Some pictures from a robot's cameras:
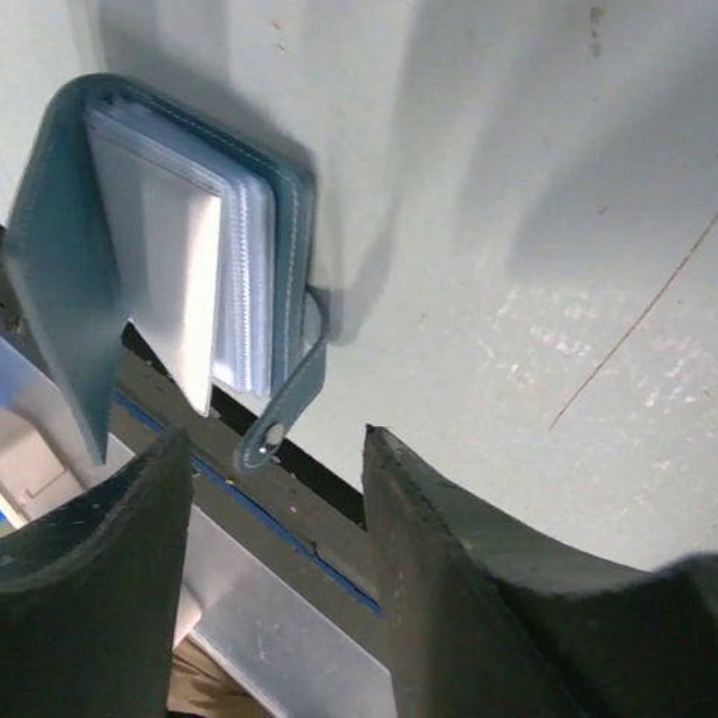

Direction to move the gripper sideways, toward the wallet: left.
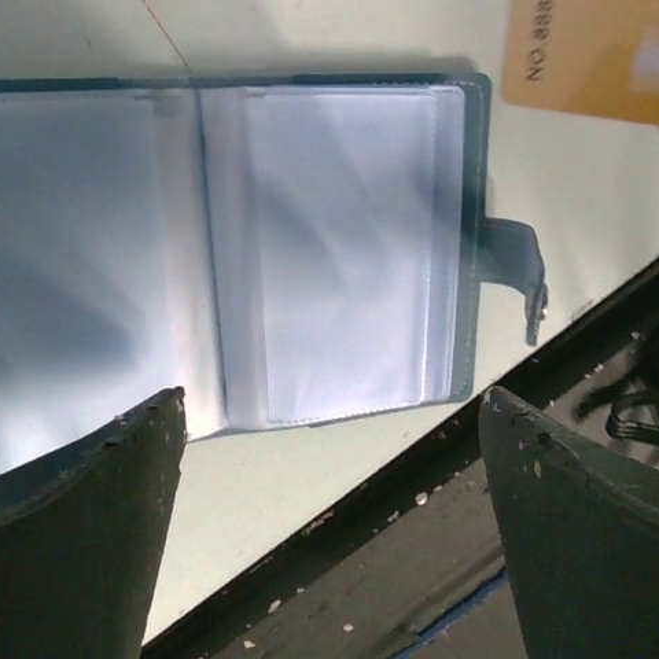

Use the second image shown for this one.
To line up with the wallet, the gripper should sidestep left.
